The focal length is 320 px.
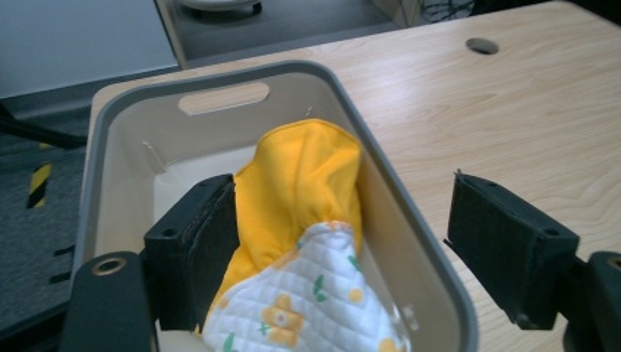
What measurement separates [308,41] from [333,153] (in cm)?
148.1

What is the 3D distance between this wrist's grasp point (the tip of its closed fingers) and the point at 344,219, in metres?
0.074

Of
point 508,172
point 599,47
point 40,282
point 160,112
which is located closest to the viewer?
point 160,112

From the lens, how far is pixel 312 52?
467 millimetres

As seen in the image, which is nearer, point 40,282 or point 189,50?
point 40,282

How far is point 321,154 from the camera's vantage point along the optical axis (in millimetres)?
208

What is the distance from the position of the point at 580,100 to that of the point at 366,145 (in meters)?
0.350

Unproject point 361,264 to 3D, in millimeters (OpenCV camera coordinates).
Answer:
(41, 72, 260)

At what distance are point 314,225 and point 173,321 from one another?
121mm

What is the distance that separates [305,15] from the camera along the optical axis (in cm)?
172.2

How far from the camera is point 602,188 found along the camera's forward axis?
31.4 cm

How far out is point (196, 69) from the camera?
0.438 meters

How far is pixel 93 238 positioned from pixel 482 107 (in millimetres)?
413

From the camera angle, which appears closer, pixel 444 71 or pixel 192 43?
pixel 444 71

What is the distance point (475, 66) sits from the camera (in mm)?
443

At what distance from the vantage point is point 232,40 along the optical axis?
61.69 inches

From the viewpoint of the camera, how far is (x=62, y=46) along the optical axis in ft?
3.860

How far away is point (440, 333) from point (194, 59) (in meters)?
1.550

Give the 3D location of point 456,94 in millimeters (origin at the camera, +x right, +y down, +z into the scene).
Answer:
(186, -104, 404)

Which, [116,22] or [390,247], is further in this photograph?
[116,22]

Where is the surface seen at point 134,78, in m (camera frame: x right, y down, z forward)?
(-0.758, -0.420, 1.356)

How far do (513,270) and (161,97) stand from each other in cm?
28.3

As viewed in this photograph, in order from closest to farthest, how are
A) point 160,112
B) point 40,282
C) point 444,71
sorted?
point 160,112
point 444,71
point 40,282

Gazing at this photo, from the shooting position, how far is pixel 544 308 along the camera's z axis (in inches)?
2.76

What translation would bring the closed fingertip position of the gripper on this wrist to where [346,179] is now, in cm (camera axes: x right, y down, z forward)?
(1.4, -0.5, 9.9)

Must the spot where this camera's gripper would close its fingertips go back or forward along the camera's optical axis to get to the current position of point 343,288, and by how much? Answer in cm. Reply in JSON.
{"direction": "forward", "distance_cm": 5.2}

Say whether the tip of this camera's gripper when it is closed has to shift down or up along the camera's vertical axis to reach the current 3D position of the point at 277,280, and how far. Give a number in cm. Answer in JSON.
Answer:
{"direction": "down", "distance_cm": 5.9}
